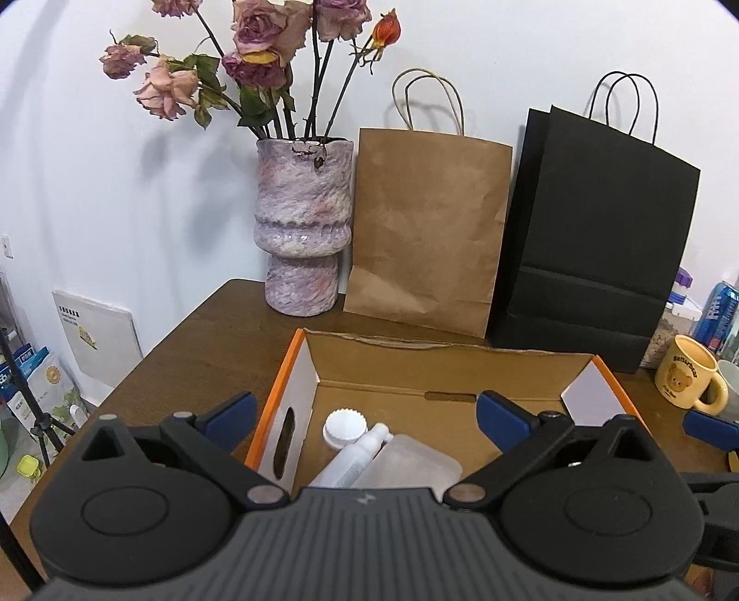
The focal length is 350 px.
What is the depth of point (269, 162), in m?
0.38
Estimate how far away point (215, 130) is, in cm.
48.1
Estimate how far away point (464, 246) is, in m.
0.43
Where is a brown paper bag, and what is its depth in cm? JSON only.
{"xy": [432, 195], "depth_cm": 42.2}
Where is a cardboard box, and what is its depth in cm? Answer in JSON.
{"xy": [419, 387], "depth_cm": 36.1}
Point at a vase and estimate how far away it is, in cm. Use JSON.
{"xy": [304, 193], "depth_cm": 38.6}
